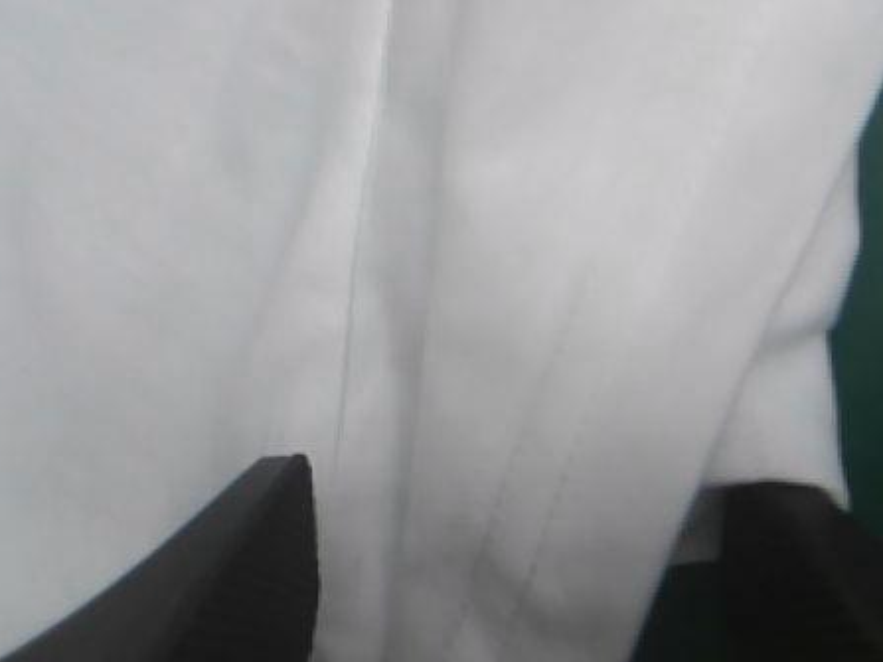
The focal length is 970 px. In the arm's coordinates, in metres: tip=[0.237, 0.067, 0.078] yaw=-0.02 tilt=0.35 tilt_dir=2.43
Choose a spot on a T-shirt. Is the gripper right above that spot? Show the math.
T-shirt: at (526, 336)
Going straight down, the gripper lands at: (514, 524)
Gap right in the image ≈ 0.002 m
Gap up in the image ≈ 0.026 m
Image right, in the arm's axes = (cos(yaw), sin(yaw)) = (cos(-0.02), sin(-0.02)) = (1.000, -0.020)
Image up, in the arm's axes = (-sin(yaw), cos(yaw)) = (0.020, 1.000)
Move = gap right · image right + gap up · image up = 0.002 · (1.000, -0.020) + 0.026 · (0.020, 1.000) = (0.003, 0.026) m
New position = tip + move = (0.237, 0.067) + (0.003, 0.026) = (0.240, 0.093) m
Length of the move = √(0.003² + 0.026²) = 0.026 m
Lined up (within 0.02 m)? 0.026 ≥ 0.02, so no
